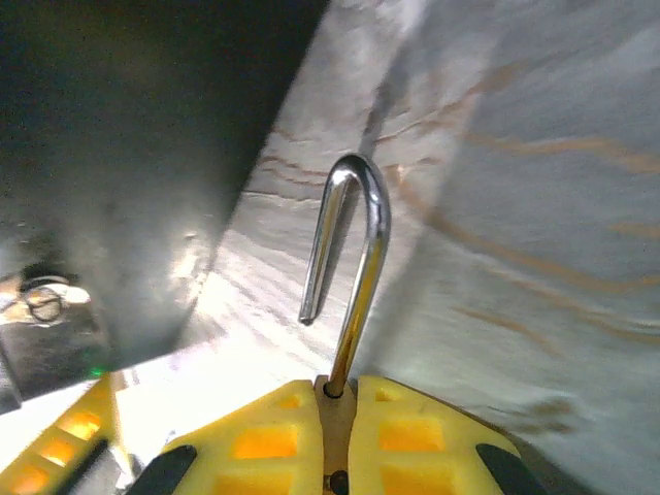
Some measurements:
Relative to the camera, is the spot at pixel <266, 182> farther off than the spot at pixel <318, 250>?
Yep
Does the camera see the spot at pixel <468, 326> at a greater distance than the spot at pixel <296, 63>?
Nope
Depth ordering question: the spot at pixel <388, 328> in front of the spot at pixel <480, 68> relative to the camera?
Nope
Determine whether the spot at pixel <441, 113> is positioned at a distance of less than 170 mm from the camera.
Yep
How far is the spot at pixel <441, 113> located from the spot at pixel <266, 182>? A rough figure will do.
62 mm
